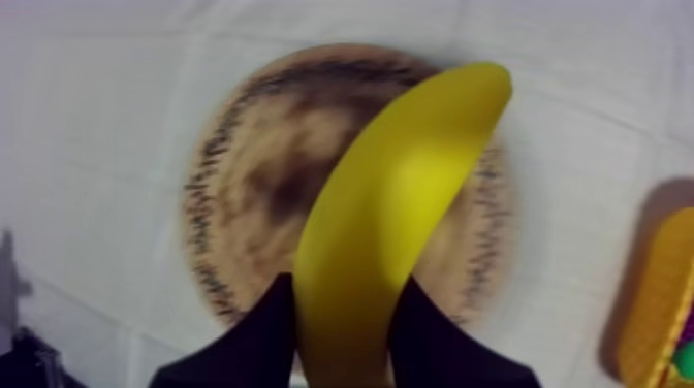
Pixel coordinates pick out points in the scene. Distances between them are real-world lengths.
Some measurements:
Euclidean the spot at pixel (52, 286)–the spot at pixel (629, 191): 69.0 cm
the basket camera range: 27.5 cm
